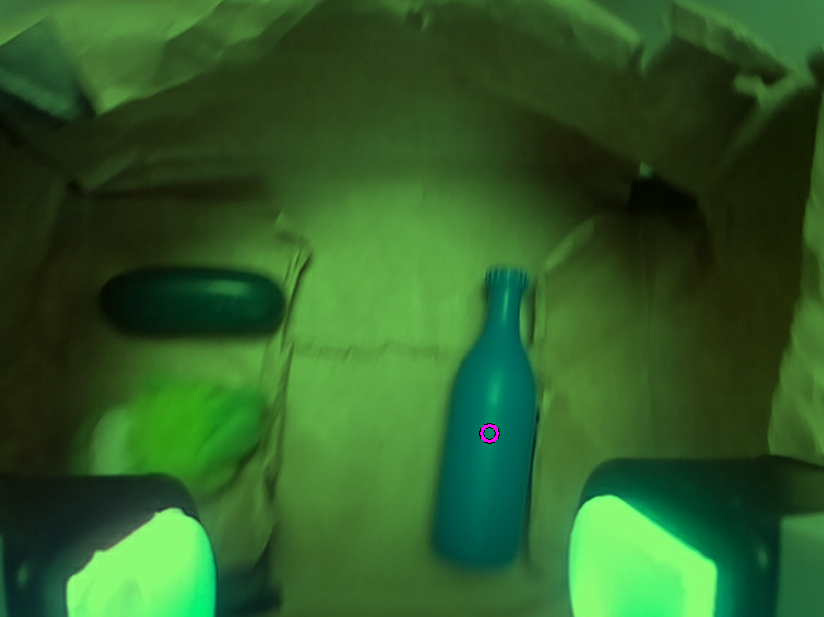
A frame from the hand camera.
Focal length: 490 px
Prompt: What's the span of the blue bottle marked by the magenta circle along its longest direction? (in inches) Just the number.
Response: 4.4

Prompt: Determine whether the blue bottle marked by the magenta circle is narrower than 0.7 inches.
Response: No

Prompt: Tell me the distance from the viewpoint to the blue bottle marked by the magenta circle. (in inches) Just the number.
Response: 6.9

